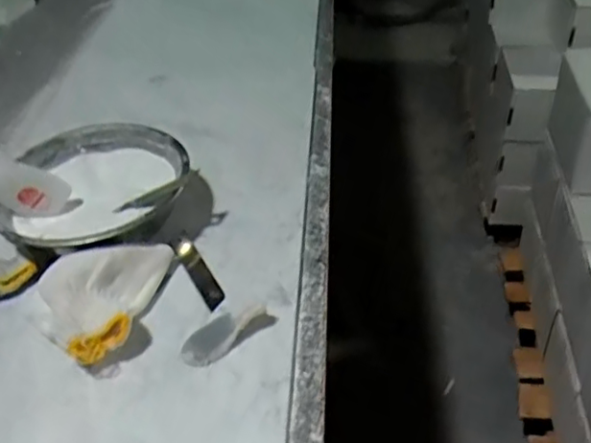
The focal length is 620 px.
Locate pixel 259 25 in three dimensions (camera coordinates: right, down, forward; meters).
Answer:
(-0.049, -0.275, 0.894)

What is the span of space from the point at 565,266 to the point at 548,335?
174 mm

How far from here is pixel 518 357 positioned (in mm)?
1260

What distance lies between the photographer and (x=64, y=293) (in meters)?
0.47

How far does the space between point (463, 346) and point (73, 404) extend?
1.16 meters

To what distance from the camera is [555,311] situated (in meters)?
1.18

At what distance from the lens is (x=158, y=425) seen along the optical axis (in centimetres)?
42.1

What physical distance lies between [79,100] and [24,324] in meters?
0.39

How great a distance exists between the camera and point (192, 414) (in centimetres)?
42.7

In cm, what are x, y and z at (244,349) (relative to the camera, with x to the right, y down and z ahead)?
(-3.8, 9.6, 47.0)

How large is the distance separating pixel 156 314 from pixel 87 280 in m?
0.06

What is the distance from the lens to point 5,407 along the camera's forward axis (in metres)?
0.44

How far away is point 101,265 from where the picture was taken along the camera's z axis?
485 mm

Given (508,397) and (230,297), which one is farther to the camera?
(508,397)

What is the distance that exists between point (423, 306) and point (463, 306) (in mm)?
110

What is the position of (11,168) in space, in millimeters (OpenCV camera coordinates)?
(-236, -44, 549)

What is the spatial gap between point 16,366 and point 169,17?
0.64 metres

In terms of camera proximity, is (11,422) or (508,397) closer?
(11,422)

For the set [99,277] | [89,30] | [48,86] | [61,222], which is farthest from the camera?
[89,30]

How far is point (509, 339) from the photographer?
4.862 ft

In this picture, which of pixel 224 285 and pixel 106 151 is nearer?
pixel 224 285

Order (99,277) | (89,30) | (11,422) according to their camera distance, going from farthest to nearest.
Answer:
(89,30) > (99,277) > (11,422)

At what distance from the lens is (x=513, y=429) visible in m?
1.26
